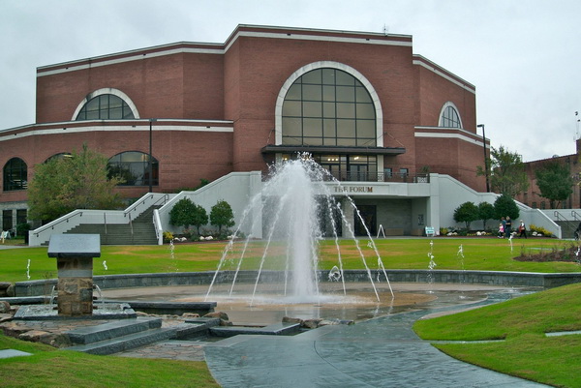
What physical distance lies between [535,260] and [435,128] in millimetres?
37632

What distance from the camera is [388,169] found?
57156 mm

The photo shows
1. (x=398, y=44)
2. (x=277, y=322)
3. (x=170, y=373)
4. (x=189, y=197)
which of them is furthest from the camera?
(x=398, y=44)

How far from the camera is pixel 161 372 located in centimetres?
793

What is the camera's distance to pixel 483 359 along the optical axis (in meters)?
8.52

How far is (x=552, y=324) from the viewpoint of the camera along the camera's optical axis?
9.82 metres

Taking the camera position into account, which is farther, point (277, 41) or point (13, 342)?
point (277, 41)

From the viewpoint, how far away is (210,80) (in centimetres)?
6022

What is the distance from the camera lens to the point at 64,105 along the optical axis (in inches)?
2606

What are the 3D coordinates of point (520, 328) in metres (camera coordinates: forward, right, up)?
(10.02, 3.47, -2.03)

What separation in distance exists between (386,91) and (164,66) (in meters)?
20.5

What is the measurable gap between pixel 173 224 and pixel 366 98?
20.6 meters

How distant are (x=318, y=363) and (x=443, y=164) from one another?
55.2 metres

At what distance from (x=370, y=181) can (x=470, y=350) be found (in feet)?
151

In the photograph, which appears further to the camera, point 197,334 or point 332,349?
point 197,334

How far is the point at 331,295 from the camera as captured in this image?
19.9 m

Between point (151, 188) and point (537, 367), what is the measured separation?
157 ft

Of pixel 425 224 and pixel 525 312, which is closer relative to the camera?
pixel 525 312

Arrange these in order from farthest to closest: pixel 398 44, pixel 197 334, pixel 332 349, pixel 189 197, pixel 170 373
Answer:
1. pixel 398 44
2. pixel 189 197
3. pixel 197 334
4. pixel 332 349
5. pixel 170 373

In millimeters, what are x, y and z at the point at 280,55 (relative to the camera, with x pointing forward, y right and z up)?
(55312, -847, 11530)

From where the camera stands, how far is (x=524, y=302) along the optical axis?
38.9 ft

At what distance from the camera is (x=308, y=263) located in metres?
20.2

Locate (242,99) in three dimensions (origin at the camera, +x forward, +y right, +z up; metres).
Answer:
(54.25, -3.91, 7.75)
